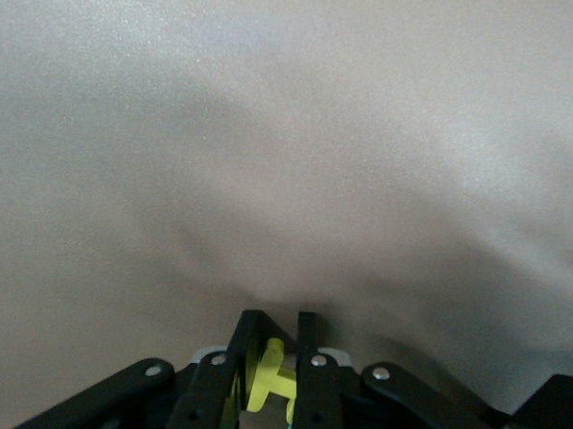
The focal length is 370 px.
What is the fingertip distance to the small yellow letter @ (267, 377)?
It's 0.9 in.

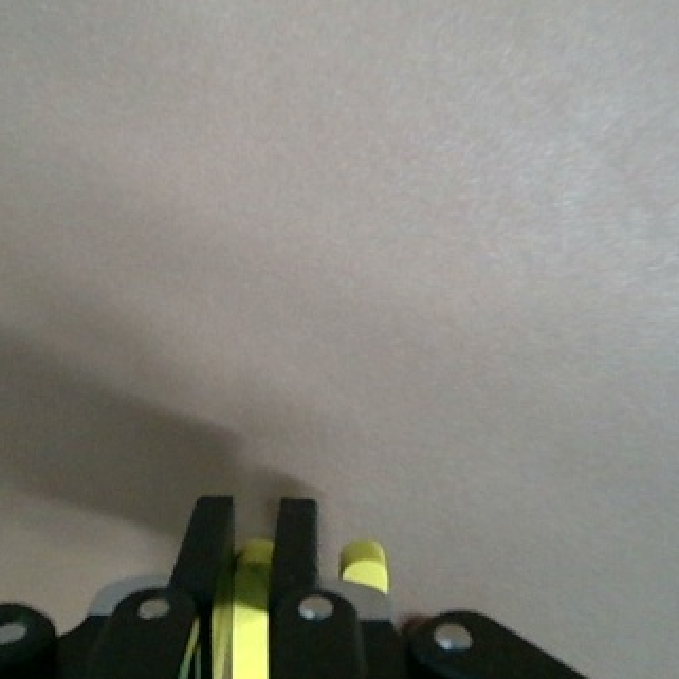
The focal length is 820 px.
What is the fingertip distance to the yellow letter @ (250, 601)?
It's 0.6 in.

